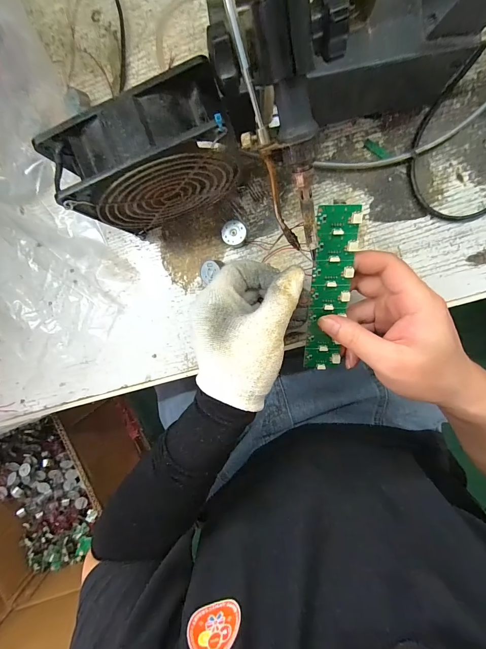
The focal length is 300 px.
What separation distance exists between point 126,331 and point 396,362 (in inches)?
9.97

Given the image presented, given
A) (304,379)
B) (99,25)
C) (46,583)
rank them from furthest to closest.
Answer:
(46,583), (304,379), (99,25)

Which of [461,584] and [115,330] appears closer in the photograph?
[461,584]

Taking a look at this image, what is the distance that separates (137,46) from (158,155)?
20.3 cm

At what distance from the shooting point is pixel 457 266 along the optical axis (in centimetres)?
28.1

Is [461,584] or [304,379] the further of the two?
[304,379]

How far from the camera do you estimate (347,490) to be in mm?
302

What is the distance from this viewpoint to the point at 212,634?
0.212 metres

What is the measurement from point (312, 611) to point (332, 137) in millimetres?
379

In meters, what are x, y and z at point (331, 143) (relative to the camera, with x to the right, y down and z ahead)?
(0.082, -0.168, 0.282)

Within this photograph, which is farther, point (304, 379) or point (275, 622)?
point (304, 379)

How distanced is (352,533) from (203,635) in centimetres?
13.4

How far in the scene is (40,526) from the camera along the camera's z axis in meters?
0.615

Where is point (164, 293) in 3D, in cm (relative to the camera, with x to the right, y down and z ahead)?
(-8.1, -3.1, 31.0)

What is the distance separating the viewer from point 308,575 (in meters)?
0.228

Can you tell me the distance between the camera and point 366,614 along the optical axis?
205 millimetres

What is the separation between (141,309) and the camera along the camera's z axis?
314 millimetres

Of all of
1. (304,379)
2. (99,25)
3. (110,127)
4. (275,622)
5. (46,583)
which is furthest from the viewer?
(46,583)

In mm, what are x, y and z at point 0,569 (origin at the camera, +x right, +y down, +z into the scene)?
(-453, 456, 565)

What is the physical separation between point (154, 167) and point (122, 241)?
0.437 feet

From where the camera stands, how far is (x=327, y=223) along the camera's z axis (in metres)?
0.218

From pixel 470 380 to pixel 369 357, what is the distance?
77mm

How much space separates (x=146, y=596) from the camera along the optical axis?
24.2cm
